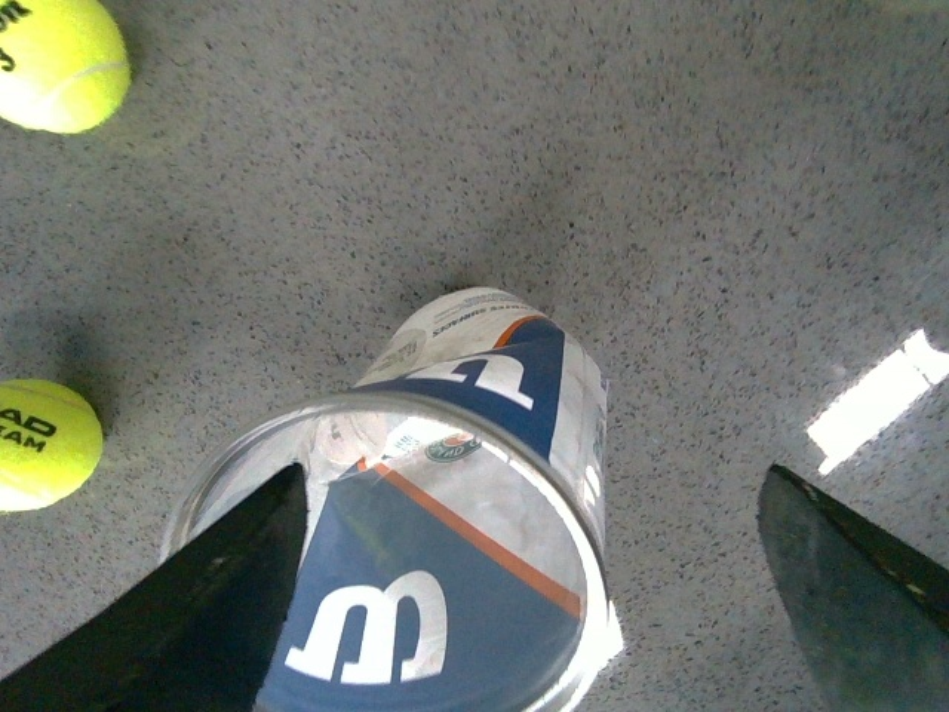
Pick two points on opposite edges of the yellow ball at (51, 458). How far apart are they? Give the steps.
True size ≈ 6.1 cm
Edge pixels: (51, 383), (51, 503)
Size in pixels = 503 - 383 = 120 px
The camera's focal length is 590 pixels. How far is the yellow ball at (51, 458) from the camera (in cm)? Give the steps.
Distance = focal length * true size / size in pixels = 590 * 6.1 / 120 = 30.0 cm
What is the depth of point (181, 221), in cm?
31.0
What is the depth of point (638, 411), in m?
0.295
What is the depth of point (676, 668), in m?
0.312
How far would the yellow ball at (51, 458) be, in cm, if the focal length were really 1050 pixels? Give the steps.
Distance = focal length * true size / size in pixels = 1050 * 6.1 / 120 = 53.4 cm
